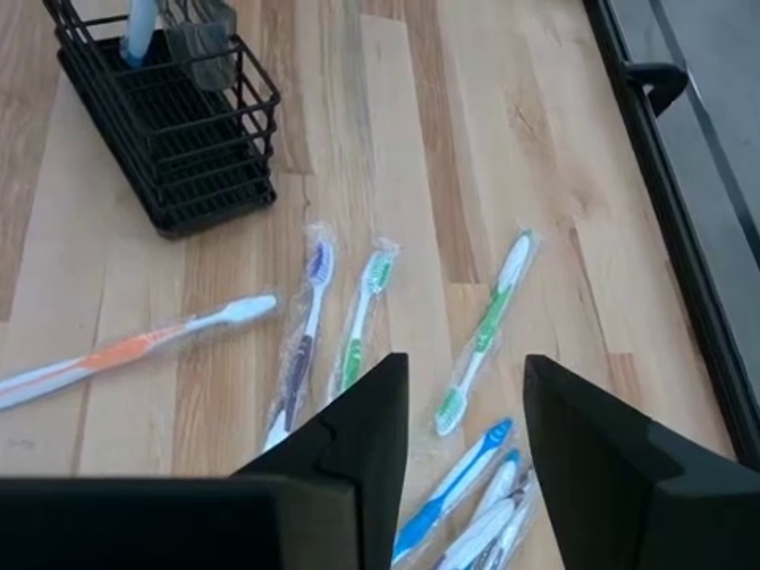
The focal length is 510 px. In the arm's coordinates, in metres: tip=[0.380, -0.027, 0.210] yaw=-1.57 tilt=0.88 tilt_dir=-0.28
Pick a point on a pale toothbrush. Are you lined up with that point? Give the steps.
Pale toothbrush: pixel (452, 410)
Going straight down, the gripper lands at: (318, 483)
Gap right in the image ~ 0.081 m
Gap up in the image ~ 0.047 m
Image right, in the arm's axes = (cos(yaw), sin(yaw)) = (cos(-1.57), sin(-1.57)) = (0.001, -1.000)
Image up, in the arm's axes = (-sin(yaw), cos(yaw)) = (1.000, 0.001)
Move = gap right * image right + gap up * image up = 0.081 * (0.001, -1.000) + 0.047 * (1.000, 0.001) = (0.047, -0.081) m
Target = tip + move = (0.380, -0.027) + (0.047, -0.081) = (0.427, -0.108) m
Length of the move = sqrt(0.047**2 + (-0.081)**2) = 0.094 m
Lined up (within 0.02 m)? 0.094 >= 0.02, so no
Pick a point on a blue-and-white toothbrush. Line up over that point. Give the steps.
Blue-and-white toothbrush: pixel (320, 262)
Going straight down, the gripper lands at: (318, 483)
Gap right in the image ~ -0.014 m
Gap up in the image ~ 0.135 m
Image right, in the arm's axes = (cos(yaw), sin(yaw)) = (cos(-1.57), sin(-1.57)) = (0.001, -1.000)
Image up, in the arm's axes = (-sin(yaw), cos(yaw)) = (1.000, 0.001)
Move = gap right * image right + gap up * image up = -0.014 * (0.001, -1.000) + 0.135 * (1.000, 0.001) = (0.135, 0.014) m
Target = tip + move = (0.380, -0.027) + (0.135, 0.014) = (0.515, -0.013) m
Length of the move = sqrt(0.135**2 + 0.014**2) = 0.136 m
Lined up to begin with (within 0.02 m)? 0.136 >= 0.02, so no
